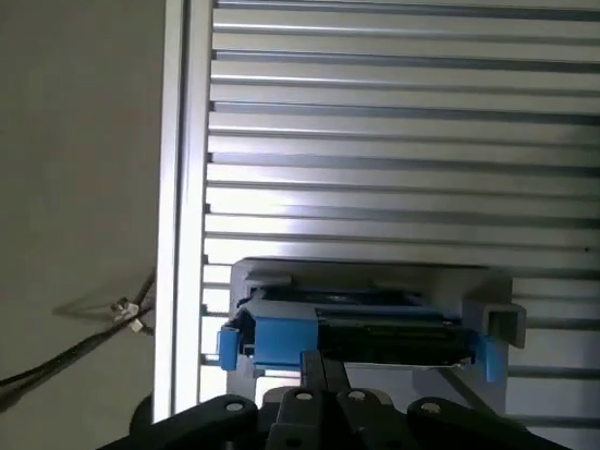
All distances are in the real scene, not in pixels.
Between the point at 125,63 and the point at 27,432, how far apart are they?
1.035m

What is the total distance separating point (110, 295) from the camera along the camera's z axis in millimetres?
1131

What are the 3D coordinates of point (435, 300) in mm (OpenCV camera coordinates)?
(104, 58, 333)

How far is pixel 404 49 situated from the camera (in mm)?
338

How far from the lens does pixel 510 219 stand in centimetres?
33.8

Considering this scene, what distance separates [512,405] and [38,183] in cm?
120.4

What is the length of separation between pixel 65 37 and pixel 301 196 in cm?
113.0

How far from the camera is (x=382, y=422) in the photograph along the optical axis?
102mm

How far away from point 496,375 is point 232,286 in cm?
20.1

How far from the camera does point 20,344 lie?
1.127 meters

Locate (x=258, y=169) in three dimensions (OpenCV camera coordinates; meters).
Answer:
(-0.032, -0.043, 0.337)

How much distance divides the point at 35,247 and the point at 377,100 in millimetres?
1116

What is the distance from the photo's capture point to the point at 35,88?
113.8 cm

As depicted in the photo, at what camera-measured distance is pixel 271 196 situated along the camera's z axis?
33.7 centimetres

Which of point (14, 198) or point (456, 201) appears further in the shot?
point (14, 198)

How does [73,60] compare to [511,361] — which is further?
[73,60]

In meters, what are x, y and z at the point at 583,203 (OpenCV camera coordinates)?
(0.219, -0.017, 0.339)

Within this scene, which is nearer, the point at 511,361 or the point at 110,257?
the point at 511,361

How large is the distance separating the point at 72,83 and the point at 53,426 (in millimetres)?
932

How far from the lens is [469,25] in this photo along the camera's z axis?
338mm

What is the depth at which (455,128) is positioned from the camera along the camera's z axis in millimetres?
337
